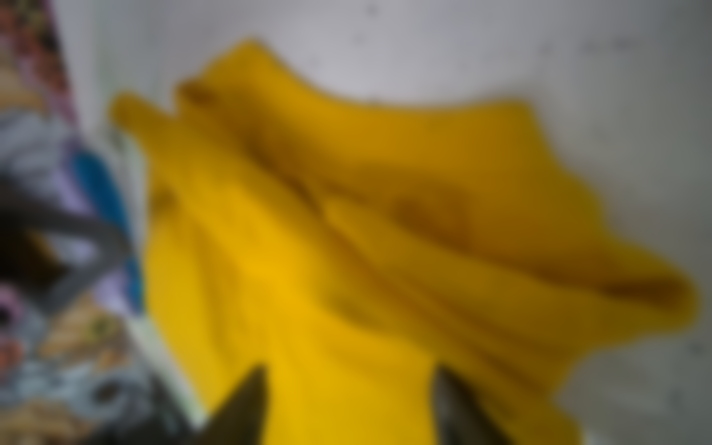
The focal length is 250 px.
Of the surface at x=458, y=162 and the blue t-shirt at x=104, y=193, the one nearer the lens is the surface at x=458, y=162.
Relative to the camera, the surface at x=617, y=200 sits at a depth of seven centimetres.
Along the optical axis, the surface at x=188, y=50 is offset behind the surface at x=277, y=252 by seven centimetres.
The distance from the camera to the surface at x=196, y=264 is sixteen centimetres.
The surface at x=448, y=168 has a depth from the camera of eight centimetres.
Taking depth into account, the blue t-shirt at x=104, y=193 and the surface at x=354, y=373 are thirty-eight centimetres apart.
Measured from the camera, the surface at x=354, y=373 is twelve centimetres away.
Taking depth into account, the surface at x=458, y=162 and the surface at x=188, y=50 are twenty centimetres apart.
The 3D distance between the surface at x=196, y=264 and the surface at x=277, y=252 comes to nine centimetres.
